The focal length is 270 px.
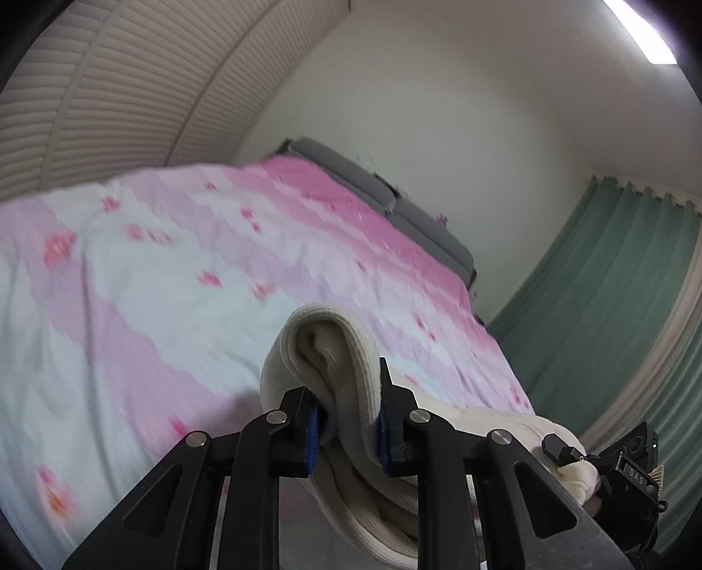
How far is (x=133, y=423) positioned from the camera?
0.174 metres

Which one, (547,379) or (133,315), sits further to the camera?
(547,379)

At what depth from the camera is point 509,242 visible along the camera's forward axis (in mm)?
2227

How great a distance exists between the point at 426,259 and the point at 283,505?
5.322 ft

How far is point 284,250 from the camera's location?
25.76 inches

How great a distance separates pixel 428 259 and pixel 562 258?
1.494 meters

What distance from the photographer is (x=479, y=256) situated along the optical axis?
231.0cm

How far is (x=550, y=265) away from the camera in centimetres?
201.2

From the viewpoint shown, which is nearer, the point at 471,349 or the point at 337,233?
the point at 471,349

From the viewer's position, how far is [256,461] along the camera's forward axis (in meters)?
0.058

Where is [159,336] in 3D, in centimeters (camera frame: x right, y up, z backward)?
(-23.2, -4.7, -27.1)

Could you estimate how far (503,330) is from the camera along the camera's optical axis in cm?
223.0

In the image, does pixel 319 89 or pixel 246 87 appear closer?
pixel 246 87

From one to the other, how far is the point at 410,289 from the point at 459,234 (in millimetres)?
1540

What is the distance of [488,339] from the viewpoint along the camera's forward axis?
124.1 cm

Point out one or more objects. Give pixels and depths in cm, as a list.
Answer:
- grey headboard (395, 206): 199.4 cm
- cream pants (334, 351): 9.0 cm
- pink floral bedspread (154, 285): 31.7 cm

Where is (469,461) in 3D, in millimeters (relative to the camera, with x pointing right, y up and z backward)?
(36, -48, -63)

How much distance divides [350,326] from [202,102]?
1.767 metres
